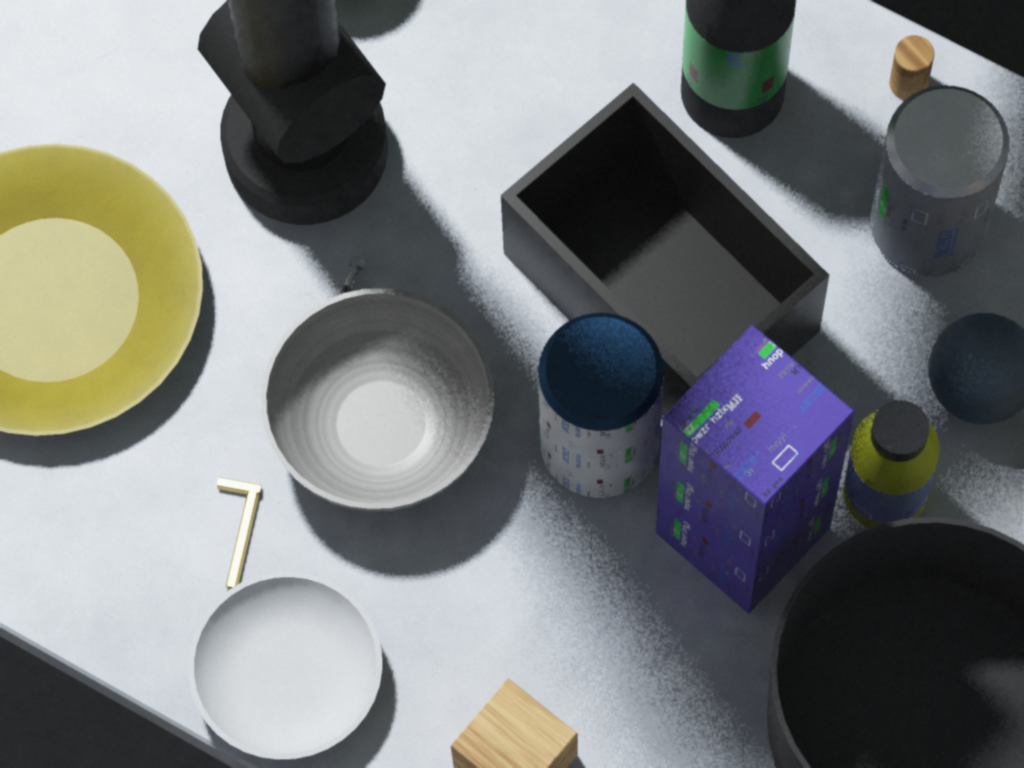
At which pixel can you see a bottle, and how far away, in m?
(891, 464), 1.935 m

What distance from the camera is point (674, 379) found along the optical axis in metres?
1.97

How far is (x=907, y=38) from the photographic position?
2073 millimetres

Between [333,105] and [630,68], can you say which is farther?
[630,68]

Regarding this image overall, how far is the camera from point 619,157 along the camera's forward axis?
208.0 centimetres

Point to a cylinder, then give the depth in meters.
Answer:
(911, 66), 2.067 meters

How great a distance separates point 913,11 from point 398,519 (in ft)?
3.34

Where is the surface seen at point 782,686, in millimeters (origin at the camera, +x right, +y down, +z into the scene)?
(146, 163, 1985)

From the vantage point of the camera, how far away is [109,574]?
2018 millimetres

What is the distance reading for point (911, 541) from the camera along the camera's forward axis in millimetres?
1947

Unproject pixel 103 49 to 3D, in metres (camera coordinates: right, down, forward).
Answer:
(-0.236, -0.194, 2.126)

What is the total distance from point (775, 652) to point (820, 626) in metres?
0.10

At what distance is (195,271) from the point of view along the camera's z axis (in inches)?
80.83

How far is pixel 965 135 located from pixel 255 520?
1.448ft

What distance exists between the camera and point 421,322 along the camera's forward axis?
2035 millimetres

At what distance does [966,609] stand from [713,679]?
0.14 metres

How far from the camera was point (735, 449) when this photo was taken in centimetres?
183.1
